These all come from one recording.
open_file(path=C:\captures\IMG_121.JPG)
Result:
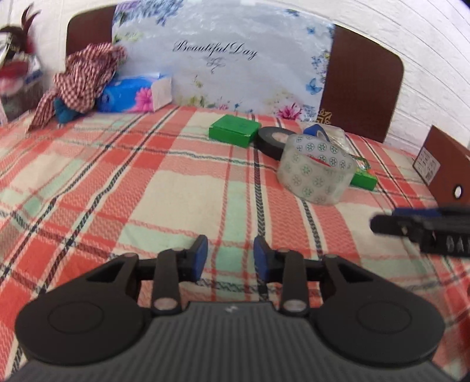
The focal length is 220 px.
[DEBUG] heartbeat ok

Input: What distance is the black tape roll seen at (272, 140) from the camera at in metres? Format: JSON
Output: {"value_m": 0.294}
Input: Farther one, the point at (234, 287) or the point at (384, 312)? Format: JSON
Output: {"value": "point at (234, 287)"}
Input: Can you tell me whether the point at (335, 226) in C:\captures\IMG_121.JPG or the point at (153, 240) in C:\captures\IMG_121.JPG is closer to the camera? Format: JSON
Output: {"value": "point at (153, 240) in C:\\captures\\IMG_121.JPG"}
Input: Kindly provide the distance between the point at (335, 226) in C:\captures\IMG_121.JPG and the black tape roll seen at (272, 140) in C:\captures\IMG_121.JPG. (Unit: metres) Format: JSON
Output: {"value_m": 0.150}
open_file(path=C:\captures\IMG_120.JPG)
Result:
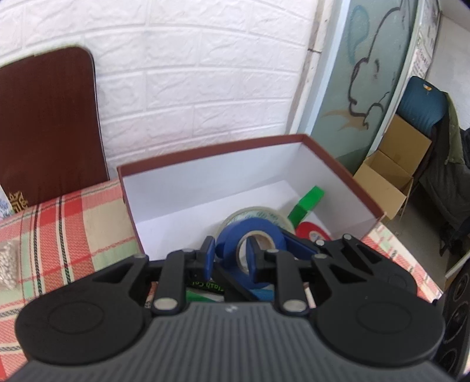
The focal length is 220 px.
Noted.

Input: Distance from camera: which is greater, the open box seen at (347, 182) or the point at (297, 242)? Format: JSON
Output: {"value": "open box seen at (347, 182)"}
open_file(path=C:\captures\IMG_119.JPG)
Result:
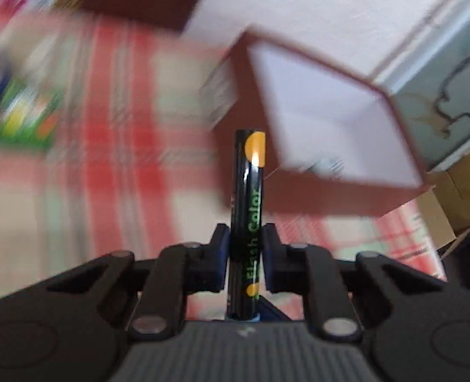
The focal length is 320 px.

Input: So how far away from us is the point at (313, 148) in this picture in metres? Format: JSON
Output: {"value_m": 0.472}
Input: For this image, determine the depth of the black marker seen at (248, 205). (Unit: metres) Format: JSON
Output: {"value_m": 0.132}
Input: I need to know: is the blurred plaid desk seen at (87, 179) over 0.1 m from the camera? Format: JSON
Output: {"value": true}
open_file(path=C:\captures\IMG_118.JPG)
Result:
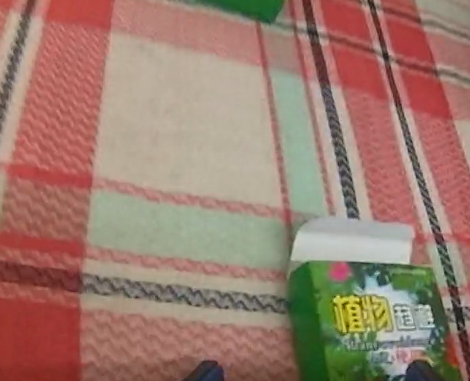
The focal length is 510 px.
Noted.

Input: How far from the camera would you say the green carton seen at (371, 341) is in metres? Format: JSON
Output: {"value_m": 0.162}
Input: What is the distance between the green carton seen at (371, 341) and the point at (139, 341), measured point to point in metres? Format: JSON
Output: {"value_m": 0.079}
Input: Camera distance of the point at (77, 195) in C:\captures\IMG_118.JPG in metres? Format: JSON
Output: {"value_m": 0.180}
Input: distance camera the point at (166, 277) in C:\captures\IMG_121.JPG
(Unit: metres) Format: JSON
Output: {"value_m": 0.074}
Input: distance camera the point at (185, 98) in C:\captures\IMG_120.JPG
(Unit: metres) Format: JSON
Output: {"value_m": 0.382}
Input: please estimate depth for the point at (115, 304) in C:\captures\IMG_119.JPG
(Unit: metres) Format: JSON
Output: {"value_m": 0.079}
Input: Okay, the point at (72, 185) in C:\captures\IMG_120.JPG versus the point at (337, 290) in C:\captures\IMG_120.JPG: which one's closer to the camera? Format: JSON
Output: {"value": "point at (337, 290) in C:\\captures\\IMG_120.JPG"}
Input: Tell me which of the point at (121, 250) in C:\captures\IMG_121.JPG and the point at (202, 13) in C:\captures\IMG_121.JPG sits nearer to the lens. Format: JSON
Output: {"value": "point at (121, 250) in C:\\captures\\IMG_121.JPG"}
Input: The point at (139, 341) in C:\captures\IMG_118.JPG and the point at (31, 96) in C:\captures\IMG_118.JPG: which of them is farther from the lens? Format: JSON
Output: {"value": "point at (31, 96) in C:\\captures\\IMG_118.JPG"}
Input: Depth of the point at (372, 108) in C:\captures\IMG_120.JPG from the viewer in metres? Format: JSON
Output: {"value_m": 0.885}
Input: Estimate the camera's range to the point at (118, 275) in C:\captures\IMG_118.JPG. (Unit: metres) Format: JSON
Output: {"value_m": 0.169}
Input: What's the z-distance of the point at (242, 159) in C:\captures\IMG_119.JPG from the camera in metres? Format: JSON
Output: {"value_m": 0.132}
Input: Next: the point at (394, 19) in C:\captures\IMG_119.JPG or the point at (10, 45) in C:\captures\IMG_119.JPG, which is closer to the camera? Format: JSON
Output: {"value": "point at (10, 45) in C:\\captures\\IMG_119.JPG"}
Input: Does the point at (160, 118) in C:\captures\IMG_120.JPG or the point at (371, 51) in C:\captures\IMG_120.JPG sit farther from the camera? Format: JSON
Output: {"value": "point at (371, 51) in C:\\captures\\IMG_120.JPG"}
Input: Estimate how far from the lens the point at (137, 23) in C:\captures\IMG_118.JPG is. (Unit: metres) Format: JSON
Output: {"value_m": 0.237}
